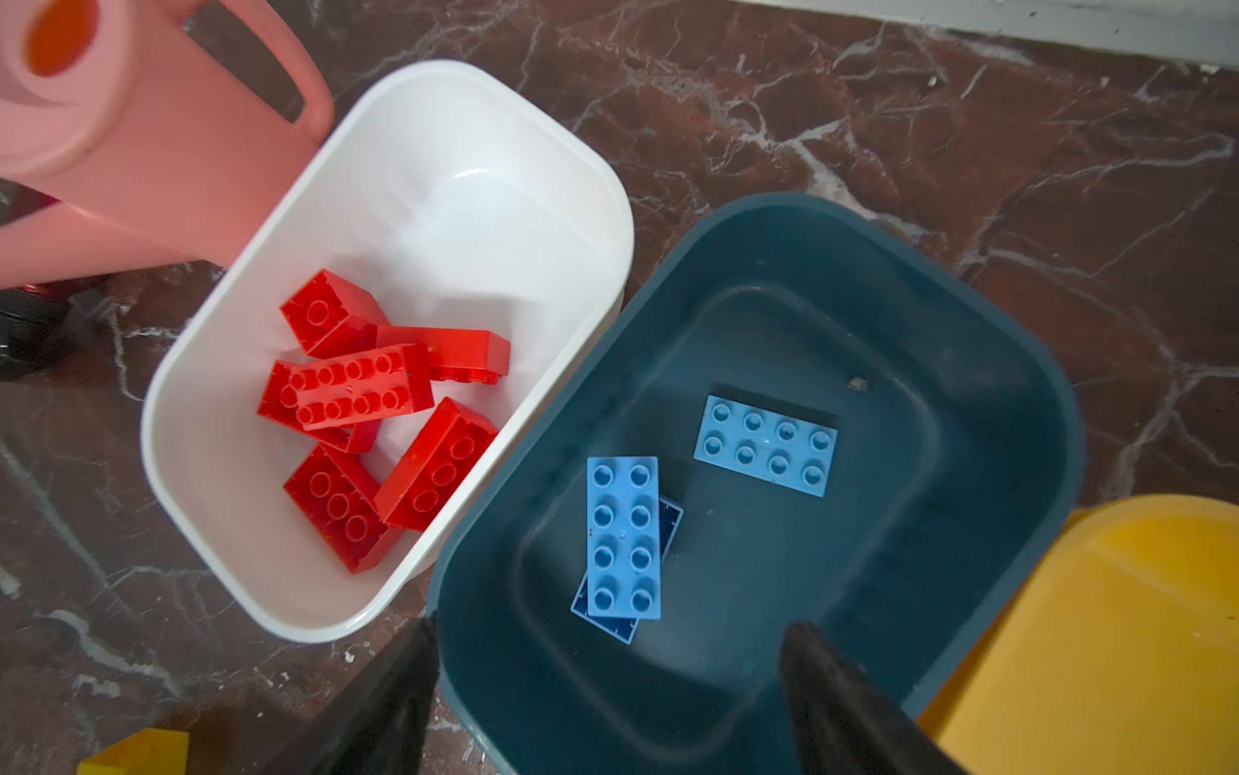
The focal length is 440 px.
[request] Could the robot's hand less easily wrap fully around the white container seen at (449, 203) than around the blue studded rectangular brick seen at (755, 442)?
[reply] Yes
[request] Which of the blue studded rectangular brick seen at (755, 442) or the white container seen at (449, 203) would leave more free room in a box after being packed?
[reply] The blue studded rectangular brick
